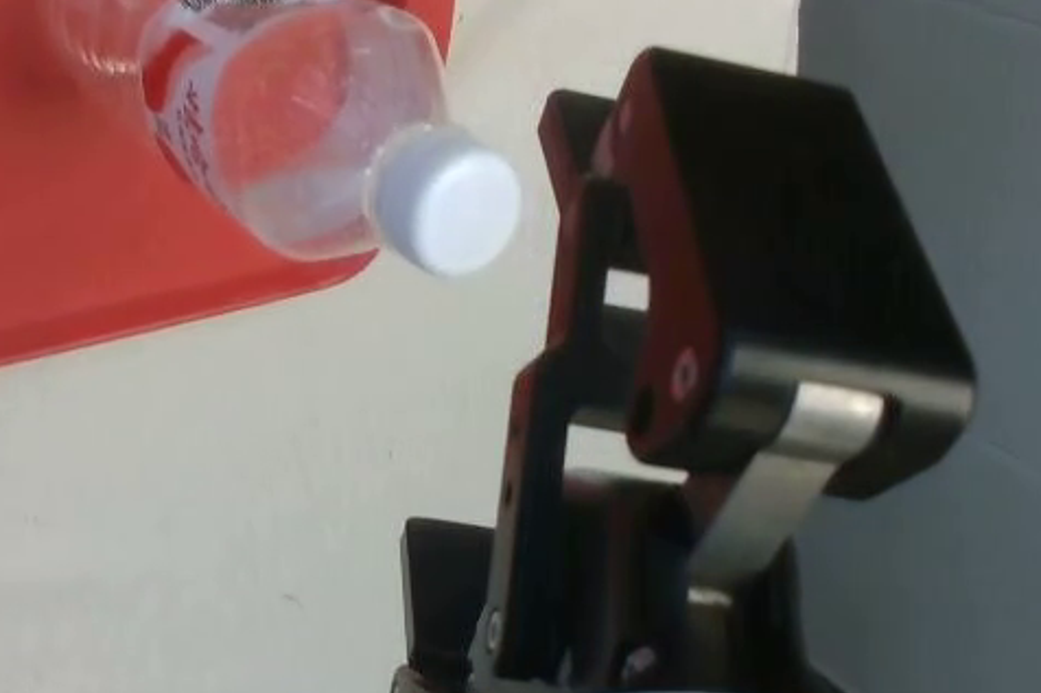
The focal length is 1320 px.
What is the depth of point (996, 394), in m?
1.167
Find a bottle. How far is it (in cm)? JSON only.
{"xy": [289, 92], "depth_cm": 34.1}
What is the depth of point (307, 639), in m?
0.694
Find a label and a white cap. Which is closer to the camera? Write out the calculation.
Label: at (186, 49), depth: about 35.9 cm
White cap: at (445, 191), depth: about 31.2 cm
Comparison: 31.2 < 35.9
Closer: white cap
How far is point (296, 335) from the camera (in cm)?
59.0
